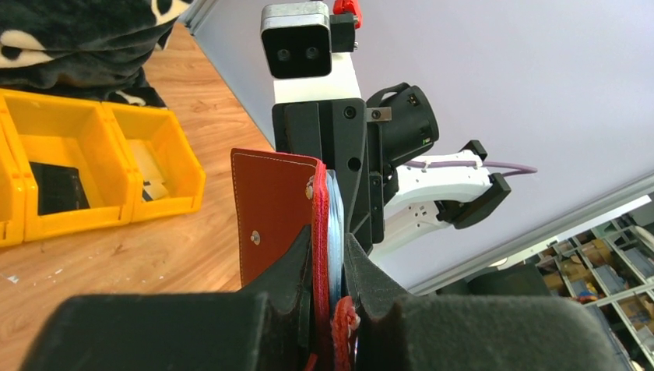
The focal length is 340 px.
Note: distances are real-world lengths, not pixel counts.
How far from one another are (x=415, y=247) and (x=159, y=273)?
664mm

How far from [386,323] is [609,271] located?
6.09 m

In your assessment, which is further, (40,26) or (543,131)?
(543,131)

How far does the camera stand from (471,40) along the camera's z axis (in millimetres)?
747

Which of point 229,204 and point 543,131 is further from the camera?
point 543,131

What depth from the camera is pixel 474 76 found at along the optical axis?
2.513ft

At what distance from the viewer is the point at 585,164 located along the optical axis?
0.73m

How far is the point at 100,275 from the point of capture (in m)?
0.44

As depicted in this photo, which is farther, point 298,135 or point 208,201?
point 208,201

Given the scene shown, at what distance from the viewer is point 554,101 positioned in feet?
2.36

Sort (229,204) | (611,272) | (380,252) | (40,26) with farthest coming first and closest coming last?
1. (611,272)
2. (229,204)
3. (380,252)
4. (40,26)

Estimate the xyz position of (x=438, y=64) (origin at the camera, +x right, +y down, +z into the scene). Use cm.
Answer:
(26.3, -28.5, 78.7)

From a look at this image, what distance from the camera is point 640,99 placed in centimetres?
66.3

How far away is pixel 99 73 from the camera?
514 mm

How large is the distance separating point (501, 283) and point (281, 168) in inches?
115.30

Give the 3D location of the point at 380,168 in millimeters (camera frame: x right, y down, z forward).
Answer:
(39, -12, 244)

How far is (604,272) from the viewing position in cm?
456.9

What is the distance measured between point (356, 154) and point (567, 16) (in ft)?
2.43

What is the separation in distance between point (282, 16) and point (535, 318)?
21.2 cm

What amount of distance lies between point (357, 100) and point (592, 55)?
0.73 m

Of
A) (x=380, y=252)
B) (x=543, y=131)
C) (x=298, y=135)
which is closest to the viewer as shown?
(x=298, y=135)

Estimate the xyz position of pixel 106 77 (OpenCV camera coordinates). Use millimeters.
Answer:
(-348, -170, 531)

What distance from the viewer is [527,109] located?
0.74 metres
